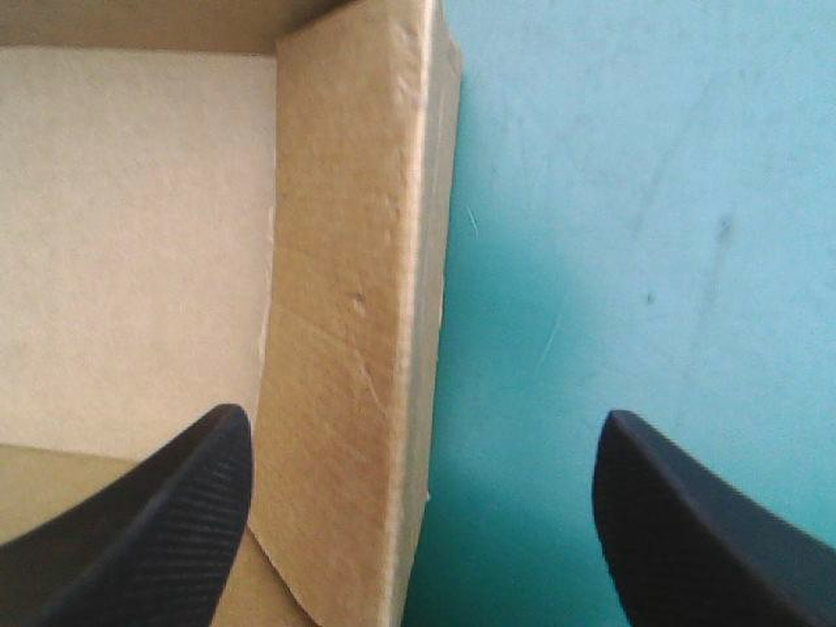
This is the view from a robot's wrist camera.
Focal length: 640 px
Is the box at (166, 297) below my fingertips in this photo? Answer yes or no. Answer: No
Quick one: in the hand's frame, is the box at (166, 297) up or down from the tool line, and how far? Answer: Down by 0.028m
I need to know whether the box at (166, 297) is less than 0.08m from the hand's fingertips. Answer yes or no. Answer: No
